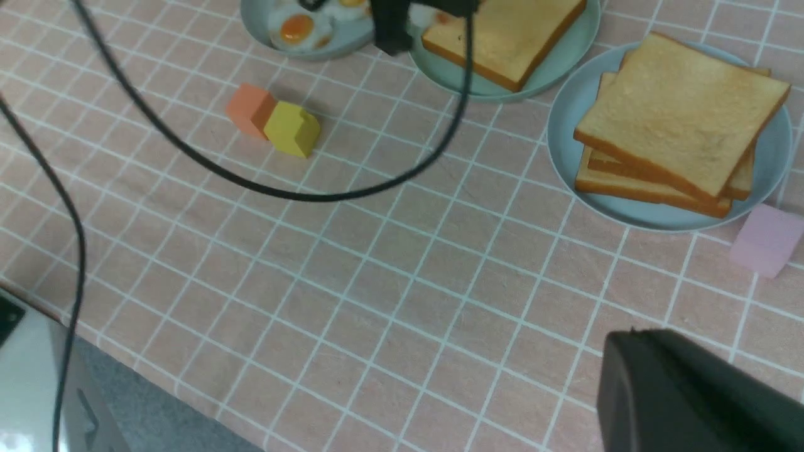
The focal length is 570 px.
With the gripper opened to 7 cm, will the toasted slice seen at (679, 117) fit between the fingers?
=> no
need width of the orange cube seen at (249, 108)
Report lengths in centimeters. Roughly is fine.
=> My estimate is 4 cm.
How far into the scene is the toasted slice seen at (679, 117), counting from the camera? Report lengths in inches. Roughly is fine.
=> 17 in or so.
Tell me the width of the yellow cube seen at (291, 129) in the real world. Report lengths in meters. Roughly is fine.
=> Best guess: 0.05 m.
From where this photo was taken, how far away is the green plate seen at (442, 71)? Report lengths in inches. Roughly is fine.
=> 22 in, roughly.
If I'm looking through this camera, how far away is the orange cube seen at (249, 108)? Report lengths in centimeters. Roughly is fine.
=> That's 54 cm.
